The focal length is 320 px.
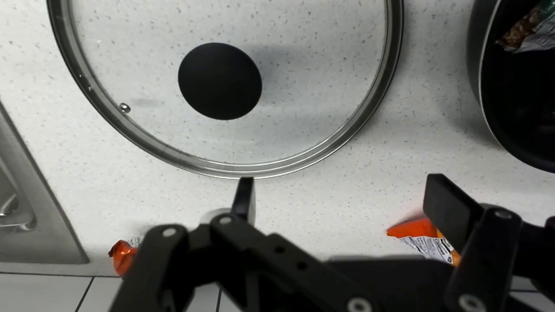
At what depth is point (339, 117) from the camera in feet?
1.030

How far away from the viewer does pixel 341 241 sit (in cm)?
44.0

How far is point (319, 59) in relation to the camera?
0.277 m

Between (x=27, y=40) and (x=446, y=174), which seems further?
(x=446, y=174)

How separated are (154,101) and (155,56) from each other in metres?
0.047

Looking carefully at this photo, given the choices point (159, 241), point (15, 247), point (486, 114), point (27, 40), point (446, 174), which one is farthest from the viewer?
point (15, 247)

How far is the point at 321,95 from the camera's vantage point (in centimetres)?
29.9

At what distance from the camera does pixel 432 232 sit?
1.186 ft

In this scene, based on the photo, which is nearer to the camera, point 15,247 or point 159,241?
point 159,241

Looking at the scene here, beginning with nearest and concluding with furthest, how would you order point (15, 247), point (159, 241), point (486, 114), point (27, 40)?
point (159, 241), point (486, 114), point (27, 40), point (15, 247)

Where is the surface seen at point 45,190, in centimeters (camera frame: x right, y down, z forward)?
(-28.3, 4.6, 38.2)

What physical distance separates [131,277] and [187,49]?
22.8cm

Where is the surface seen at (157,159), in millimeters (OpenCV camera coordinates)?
(-136, 8, 351)

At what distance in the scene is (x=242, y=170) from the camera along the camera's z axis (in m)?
0.359

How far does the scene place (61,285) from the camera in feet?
1.617

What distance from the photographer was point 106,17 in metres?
0.257

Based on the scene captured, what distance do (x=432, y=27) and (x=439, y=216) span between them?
0.182 meters

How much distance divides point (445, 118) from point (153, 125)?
0.293m

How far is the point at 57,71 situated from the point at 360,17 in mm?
270

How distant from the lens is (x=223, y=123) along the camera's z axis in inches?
12.57

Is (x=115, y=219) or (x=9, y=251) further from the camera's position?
(x=9, y=251)

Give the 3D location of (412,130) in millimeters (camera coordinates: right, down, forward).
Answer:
(134, -23, 323)

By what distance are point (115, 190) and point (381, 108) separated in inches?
12.62
